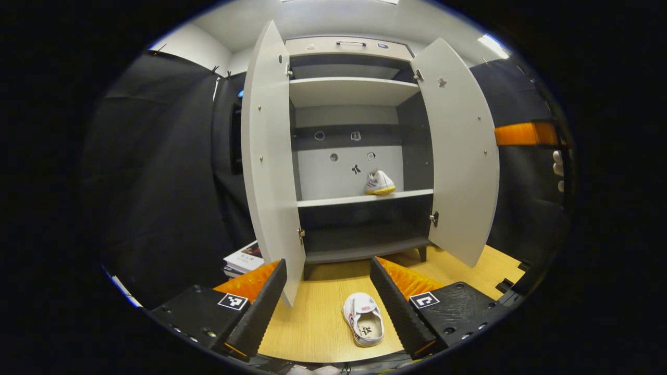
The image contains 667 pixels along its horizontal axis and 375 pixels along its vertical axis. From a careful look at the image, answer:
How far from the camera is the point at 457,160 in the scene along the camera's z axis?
1.233ft

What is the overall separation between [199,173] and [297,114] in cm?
67.7

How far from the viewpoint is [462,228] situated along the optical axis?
0.358 m

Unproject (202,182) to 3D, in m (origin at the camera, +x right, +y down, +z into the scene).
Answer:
(-0.755, -0.053, 0.754)

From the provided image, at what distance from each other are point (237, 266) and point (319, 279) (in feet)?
0.973

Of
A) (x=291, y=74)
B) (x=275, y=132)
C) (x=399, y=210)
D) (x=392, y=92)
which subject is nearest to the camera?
(x=275, y=132)

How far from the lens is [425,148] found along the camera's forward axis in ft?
1.729

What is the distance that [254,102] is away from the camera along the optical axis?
204 mm

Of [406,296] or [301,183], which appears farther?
[301,183]

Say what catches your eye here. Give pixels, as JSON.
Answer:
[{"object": "floor", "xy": [318, 317]}]

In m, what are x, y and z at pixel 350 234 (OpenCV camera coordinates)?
(0.074, 0.197, 0.633)

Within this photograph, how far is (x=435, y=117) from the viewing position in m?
0.435

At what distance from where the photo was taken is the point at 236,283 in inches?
3.60

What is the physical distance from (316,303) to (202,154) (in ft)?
3.396

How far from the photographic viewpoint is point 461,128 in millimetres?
336

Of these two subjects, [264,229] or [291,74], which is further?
[291,74]

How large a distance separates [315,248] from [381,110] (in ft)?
2.376

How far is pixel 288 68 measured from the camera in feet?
1.306
